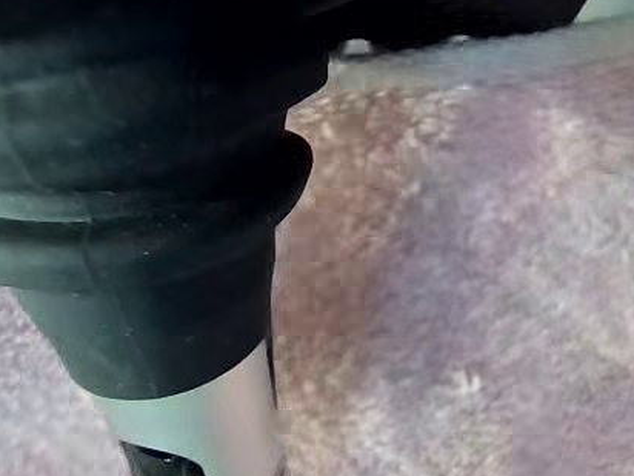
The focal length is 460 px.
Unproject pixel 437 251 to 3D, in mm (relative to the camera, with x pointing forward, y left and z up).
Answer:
(106, -28, -3)

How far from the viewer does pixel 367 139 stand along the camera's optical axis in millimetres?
98

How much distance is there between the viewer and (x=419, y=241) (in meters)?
0.105

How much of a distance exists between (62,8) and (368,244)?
0.254 ft

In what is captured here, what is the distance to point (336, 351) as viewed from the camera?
110 millimetres

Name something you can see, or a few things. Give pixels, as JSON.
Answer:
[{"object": "towel", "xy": [567, 258]}]

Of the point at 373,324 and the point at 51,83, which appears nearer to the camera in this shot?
the point at 51,83

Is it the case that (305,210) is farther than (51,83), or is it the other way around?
(305,210)

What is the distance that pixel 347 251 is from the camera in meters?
0.105

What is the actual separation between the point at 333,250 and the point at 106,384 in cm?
5.4

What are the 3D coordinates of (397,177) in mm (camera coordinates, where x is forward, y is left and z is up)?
(101, -18, 13)

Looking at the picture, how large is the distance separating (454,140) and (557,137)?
0.99 inches

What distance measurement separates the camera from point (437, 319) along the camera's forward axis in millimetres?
112

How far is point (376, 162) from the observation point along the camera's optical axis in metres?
0.100

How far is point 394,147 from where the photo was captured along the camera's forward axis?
0.099 meters

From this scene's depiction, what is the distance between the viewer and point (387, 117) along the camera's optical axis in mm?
97
